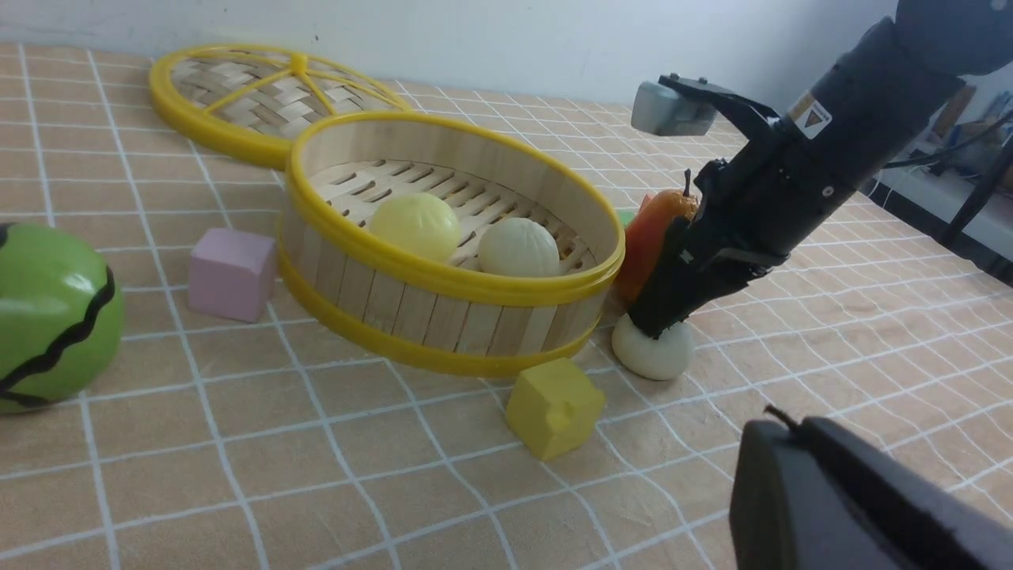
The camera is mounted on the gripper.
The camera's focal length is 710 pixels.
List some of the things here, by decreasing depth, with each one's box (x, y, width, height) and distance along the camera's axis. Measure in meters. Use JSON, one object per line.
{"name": "woven bamboo steamer lid", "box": [149, 44, 263, 126], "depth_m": 0.559}
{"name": "pale yellow ball", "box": [368, 193, 93, 70], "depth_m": 0.412}
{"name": "round bamboo steamer basket", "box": [279, 112, 345, 265], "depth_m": 0.383}
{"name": "pink cube", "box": [188, 228, 89, 94], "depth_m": 0.369}
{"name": "yellow cube", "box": [506, 359, 99, 102], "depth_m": 0.355}
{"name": "green watermelon ball", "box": [0, 223, 124, 190], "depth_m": 0.270}

